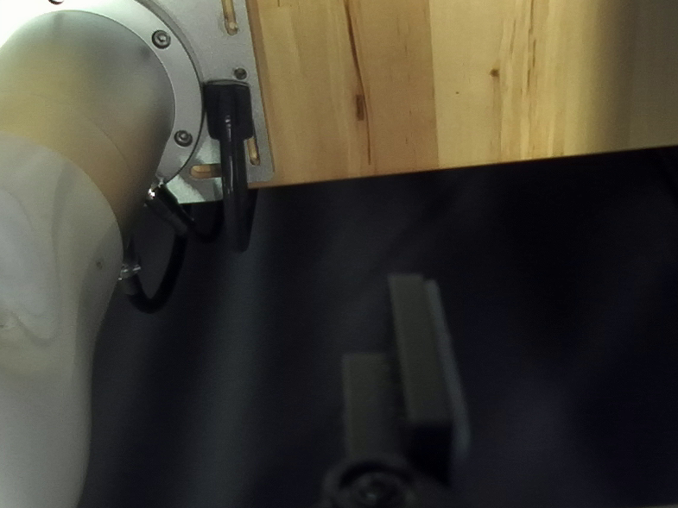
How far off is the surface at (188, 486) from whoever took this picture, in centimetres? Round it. About 65 cm.
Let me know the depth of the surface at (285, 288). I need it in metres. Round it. About 0.82 m.
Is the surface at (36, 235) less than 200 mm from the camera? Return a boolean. False
